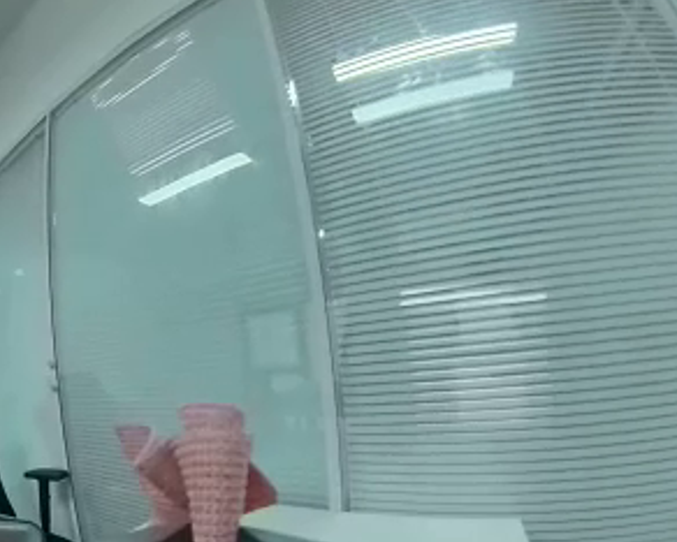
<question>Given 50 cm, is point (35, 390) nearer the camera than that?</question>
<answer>Nope</answer>
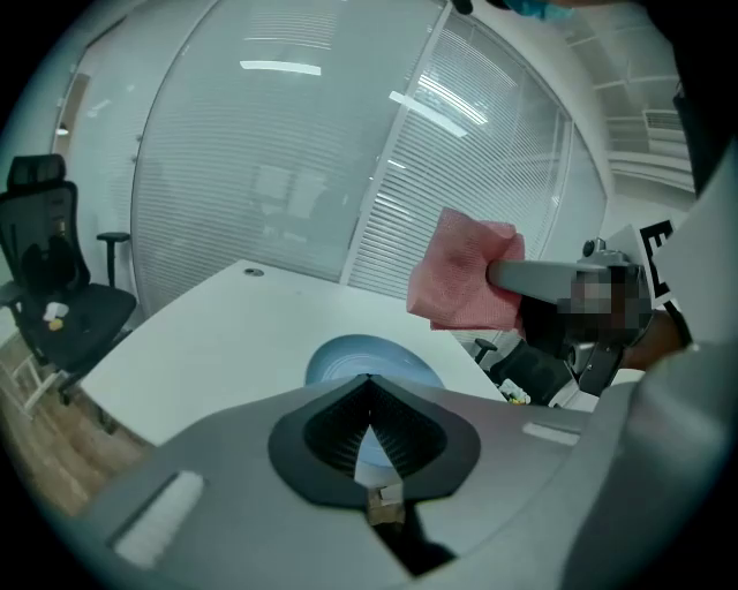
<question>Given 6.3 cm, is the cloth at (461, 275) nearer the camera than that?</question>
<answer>Nope</answer>
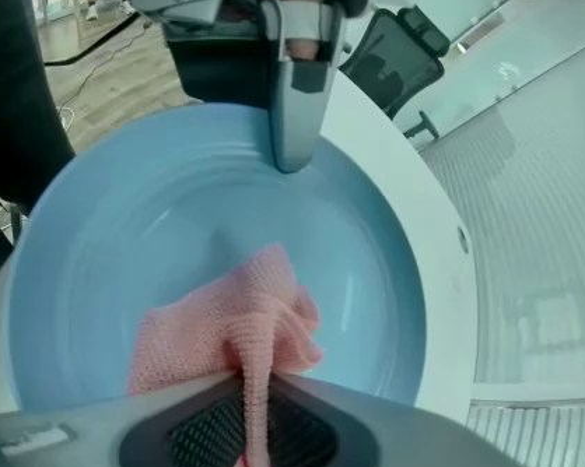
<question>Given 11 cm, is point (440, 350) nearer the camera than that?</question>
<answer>Nope</answer>
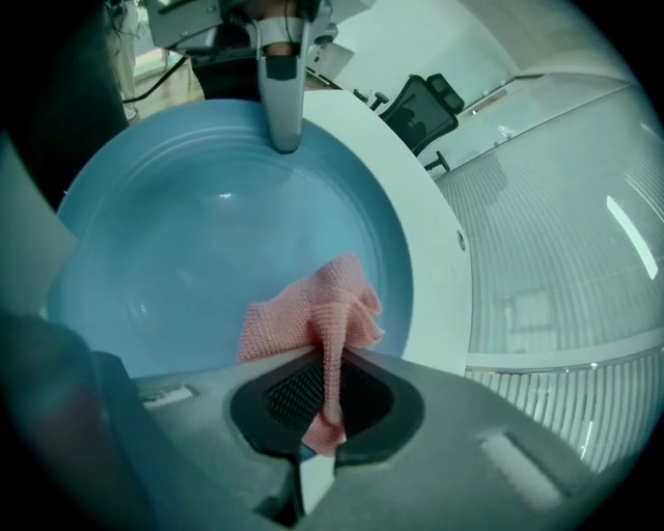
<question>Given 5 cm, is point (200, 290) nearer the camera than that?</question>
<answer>Nope</answer>
